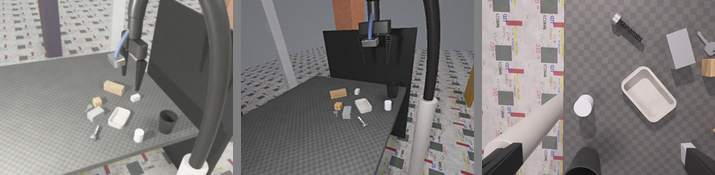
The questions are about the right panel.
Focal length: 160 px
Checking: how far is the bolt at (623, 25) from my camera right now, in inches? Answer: About 12.1 inches
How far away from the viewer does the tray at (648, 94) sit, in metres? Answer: About 0.340 metres
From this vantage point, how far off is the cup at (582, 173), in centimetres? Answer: About 36.4 centimetres
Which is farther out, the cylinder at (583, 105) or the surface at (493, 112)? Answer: The surface at (493, 112)
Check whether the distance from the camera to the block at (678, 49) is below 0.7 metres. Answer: Yes
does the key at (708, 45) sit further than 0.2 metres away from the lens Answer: Yes
